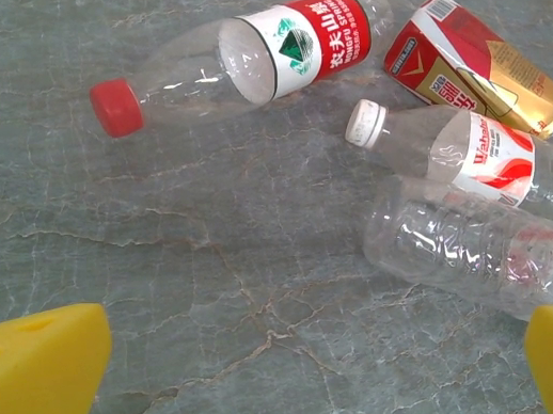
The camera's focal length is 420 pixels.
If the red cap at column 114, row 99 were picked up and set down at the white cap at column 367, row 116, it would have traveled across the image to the right.
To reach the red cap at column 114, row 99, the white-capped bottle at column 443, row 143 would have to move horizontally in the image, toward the left.
